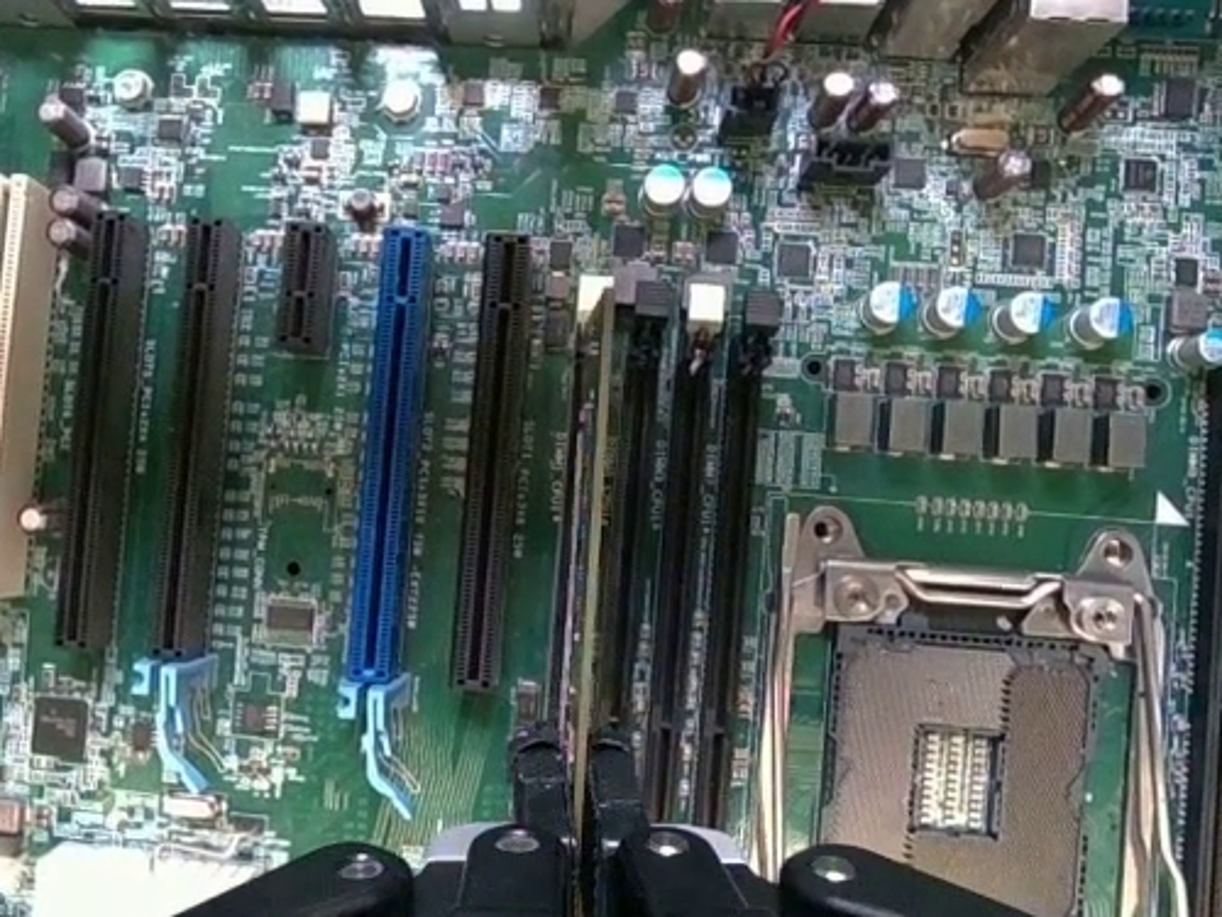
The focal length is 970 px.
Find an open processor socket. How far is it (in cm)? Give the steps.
Pixel: (961, 759)
Edge pixels: (761, 716), (1165, 747)
Span in pixels = √((1165 - 761)² + (747 - 716)²) = 405 px
Actual span ≈ 7.6 cm
Depth = focal length × actual span / span in pixels = 970 × 7.6 / 405 = 18.2 cm
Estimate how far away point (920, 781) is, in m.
0.187
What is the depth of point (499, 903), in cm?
9.6
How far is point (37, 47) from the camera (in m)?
0.207
